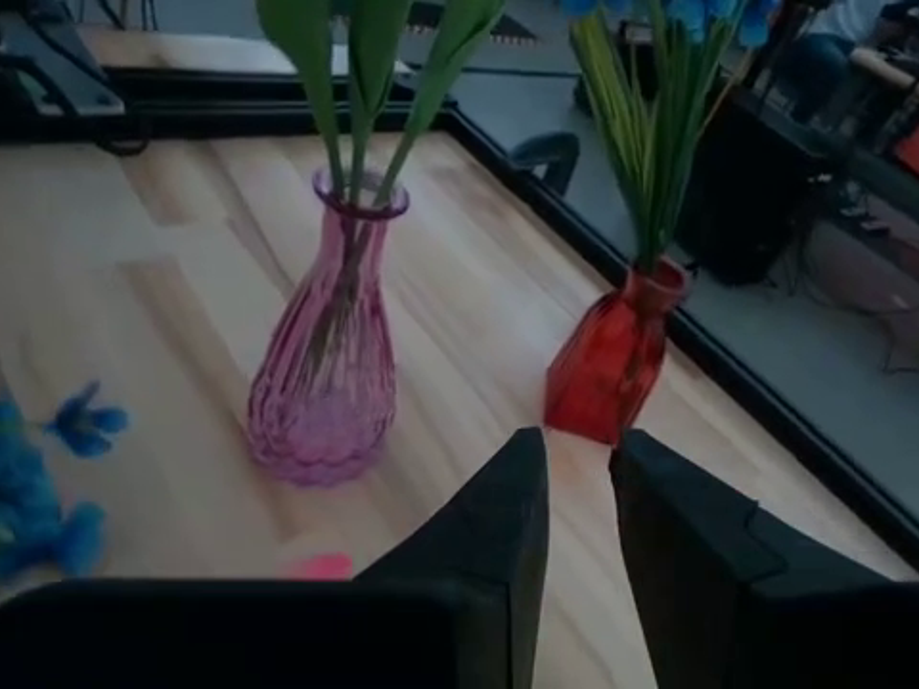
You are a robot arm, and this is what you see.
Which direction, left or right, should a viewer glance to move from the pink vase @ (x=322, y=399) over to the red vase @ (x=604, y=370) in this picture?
right
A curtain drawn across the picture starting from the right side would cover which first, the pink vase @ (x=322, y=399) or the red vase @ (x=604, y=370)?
the red vase
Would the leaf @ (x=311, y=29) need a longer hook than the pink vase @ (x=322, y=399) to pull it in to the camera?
no
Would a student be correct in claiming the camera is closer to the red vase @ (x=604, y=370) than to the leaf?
no
